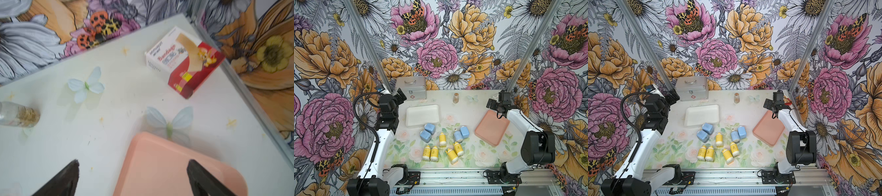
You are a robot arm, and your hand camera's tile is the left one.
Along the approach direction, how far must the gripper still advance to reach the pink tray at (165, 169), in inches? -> around 3.1 in
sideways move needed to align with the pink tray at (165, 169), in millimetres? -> right: 64 mm
